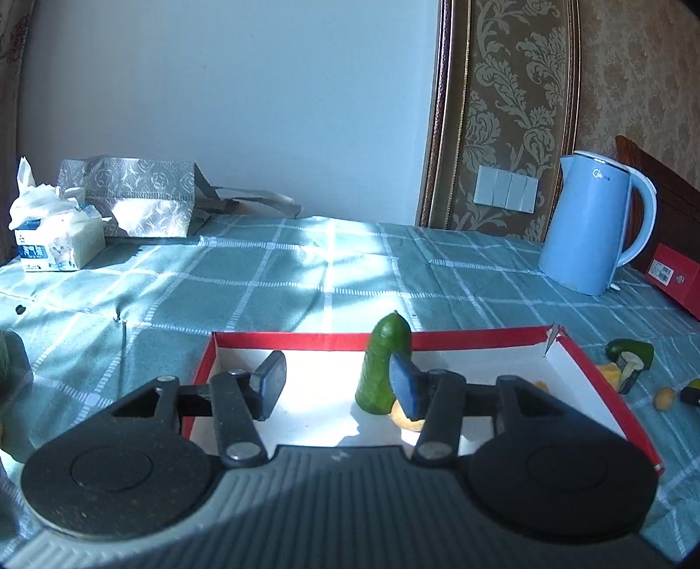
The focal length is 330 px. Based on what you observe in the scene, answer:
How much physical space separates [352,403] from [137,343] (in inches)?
7.76

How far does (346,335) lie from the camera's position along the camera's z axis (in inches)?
9.85

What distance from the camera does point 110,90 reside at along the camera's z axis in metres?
0.60

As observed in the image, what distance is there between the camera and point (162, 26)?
54.6 centimetres

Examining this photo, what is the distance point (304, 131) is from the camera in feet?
2.18

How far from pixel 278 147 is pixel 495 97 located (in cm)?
50.8

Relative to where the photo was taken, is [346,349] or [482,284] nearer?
[346,349]

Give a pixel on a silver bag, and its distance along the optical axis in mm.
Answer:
(131, 197), 442 mm

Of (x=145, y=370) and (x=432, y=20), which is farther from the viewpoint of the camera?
(x=432, y=20)

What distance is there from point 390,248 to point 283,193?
0.32 meters

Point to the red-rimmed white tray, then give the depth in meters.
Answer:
(306, 340), 0.246 meters

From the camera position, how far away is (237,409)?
0.08 m

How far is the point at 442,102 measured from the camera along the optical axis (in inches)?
23.05

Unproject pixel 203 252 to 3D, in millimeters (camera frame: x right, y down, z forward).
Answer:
(-196, -36, 441)

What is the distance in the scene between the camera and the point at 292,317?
318 mm

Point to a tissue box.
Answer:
(53, 237)

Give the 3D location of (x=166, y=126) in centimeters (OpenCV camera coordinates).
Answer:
(-42.9, -37.3, 66.2)

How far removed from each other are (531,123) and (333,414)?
2.516 feet

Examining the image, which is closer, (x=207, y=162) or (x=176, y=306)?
(x=176, y=306)

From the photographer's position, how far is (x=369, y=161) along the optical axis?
2.199 ft
